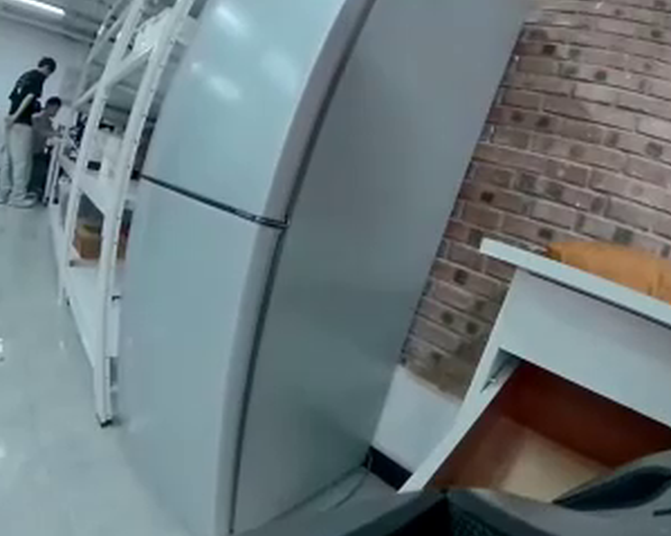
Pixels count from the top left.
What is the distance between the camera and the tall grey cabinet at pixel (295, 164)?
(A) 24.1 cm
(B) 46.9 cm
(B)
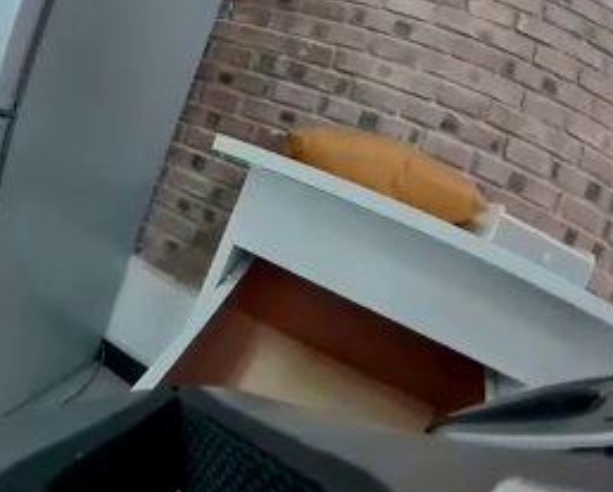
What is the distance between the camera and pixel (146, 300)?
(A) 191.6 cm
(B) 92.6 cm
(B)
